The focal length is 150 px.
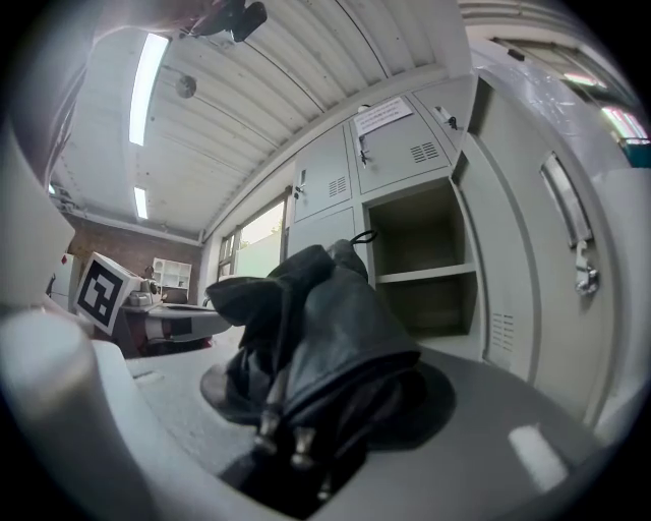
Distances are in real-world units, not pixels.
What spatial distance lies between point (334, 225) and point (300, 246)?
0.15 metres

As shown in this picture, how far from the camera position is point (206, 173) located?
1903 millimetres

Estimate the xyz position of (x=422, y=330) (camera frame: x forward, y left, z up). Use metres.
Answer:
(0.554, -0.410, -0.300)

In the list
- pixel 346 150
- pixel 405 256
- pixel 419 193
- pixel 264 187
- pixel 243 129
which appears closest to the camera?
pixel 419 193

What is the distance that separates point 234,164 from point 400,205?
2474 millimetres

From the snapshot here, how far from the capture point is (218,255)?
133.75 inches

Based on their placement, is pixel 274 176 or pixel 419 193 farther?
pixel 274 176

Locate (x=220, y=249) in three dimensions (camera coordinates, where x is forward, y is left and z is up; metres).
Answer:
(3.449, 2.677, 0.245)

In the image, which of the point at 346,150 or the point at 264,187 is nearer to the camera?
the point at 346,150

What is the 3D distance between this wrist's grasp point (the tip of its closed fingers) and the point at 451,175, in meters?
0.43

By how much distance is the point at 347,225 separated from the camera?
449 millimetres

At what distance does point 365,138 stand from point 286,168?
62.63 inches

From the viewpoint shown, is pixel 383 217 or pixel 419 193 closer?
pixel 419 193

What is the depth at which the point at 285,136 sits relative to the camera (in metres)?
1.59

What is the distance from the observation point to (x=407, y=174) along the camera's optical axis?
36.0cm

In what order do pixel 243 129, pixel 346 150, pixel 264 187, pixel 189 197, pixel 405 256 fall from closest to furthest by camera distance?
pixel 346 150 < pixel 405 256 < pixel 243 129 < pixel 264 187 < pixel 189 197

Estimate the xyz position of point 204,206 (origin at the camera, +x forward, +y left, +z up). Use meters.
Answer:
(2.673, 2.565, 1.136)

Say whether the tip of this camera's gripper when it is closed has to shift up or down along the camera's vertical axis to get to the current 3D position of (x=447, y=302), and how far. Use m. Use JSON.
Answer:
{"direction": "down", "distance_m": 0.134}

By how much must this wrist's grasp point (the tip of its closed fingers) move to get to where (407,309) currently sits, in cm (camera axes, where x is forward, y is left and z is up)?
(54.0, -38.6, -18.2)

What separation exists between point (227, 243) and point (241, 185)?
1.74m

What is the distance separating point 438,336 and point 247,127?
8.038 feet

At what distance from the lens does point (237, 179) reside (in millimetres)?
2177

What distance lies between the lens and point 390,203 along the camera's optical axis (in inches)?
16.47

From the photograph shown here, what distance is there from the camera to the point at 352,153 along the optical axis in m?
0.49

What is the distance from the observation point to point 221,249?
3.46 metres

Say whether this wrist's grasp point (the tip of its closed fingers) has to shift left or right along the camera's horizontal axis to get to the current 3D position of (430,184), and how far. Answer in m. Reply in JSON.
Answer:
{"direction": "right", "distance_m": 0.277}

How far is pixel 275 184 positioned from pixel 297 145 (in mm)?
693
